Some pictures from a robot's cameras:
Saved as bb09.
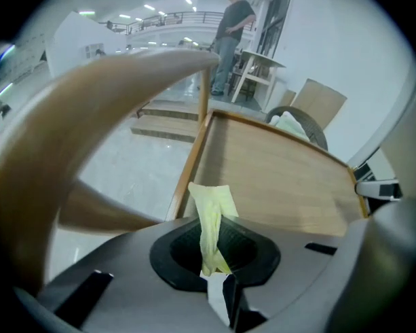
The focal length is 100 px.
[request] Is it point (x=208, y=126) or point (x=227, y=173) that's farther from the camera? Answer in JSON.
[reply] {"result": "point (x=208, y=126)"}
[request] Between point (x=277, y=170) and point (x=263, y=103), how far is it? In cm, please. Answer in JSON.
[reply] {"result_cm": 165.9}
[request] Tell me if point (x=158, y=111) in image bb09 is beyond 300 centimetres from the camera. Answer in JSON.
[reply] {"result": false}
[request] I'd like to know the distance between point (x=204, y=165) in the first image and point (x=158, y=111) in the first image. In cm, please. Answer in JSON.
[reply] {"result_cm": 144.2}
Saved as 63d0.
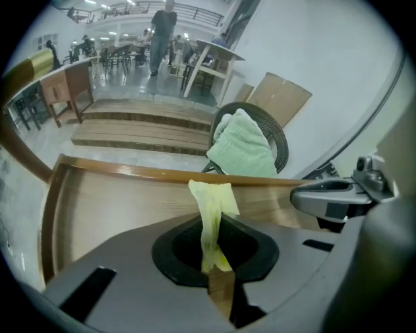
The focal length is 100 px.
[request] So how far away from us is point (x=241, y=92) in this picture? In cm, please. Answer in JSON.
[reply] {"result_cm": 109.8}
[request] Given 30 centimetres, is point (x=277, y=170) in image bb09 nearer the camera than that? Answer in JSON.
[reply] {"result": true}
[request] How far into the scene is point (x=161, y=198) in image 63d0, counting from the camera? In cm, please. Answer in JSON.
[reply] {"result_cm": 10.0}
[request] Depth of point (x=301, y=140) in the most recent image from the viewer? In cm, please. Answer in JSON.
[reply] {"result_cm": 51.6}
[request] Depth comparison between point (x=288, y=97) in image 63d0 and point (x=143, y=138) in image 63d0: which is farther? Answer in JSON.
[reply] {"result": "point (x=143, y=138) in image 63d0"}
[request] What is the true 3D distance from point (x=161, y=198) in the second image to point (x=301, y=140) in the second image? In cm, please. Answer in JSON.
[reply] {"result_cm": 83.0}
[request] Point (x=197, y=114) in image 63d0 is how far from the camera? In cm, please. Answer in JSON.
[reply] {"result_cm": 115.3}
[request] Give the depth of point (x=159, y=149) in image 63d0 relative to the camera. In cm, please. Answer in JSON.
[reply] {"result_cm": 88.8}
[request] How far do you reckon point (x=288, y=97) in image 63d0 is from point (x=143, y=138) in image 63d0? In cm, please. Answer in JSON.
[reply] {"result_cm": 131.5}
